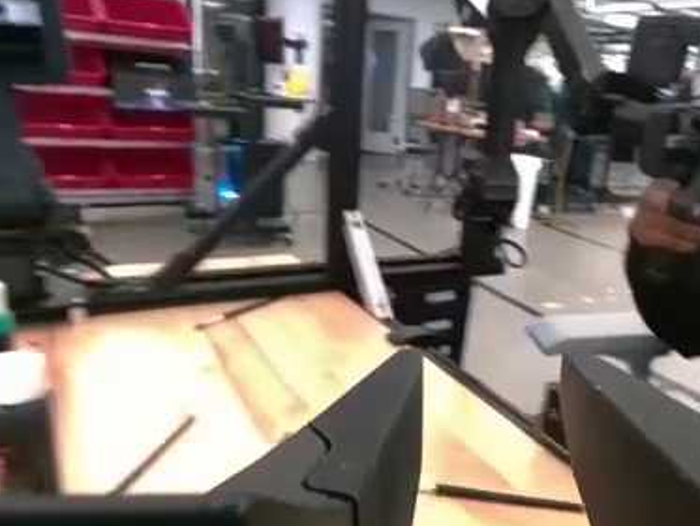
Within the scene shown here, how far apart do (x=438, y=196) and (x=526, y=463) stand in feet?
16.389

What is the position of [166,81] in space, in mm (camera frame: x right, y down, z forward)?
(-1216, -1221, 4344)

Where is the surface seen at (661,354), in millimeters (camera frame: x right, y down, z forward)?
(494, 144, 900)

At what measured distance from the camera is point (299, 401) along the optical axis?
537 millimetres

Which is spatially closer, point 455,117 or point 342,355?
point 342,355

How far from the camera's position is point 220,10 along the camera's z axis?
4.719 m

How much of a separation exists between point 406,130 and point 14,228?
4871 millimetres

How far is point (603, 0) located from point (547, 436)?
16.215 feet

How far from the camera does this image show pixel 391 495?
7.7 cm

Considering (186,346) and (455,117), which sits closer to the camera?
(186,346)

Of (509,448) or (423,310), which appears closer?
(509,448)

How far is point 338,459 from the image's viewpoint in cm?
6.8

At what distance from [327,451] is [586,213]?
5586mm

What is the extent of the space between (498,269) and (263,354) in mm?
453

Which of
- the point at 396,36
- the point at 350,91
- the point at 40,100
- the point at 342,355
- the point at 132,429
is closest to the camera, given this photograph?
the point at 132,429

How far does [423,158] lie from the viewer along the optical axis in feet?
17.640

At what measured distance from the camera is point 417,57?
16.957ft

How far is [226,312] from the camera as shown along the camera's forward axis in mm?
736

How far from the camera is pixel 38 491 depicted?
0.388 meters

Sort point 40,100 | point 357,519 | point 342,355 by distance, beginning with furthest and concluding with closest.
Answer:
point 40,100
point 342,355
point 357,519

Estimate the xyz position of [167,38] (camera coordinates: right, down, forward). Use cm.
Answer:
(-119.2, -149.8, 430.3)

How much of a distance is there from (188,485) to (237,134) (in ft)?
13.652

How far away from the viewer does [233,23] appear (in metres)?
4.509
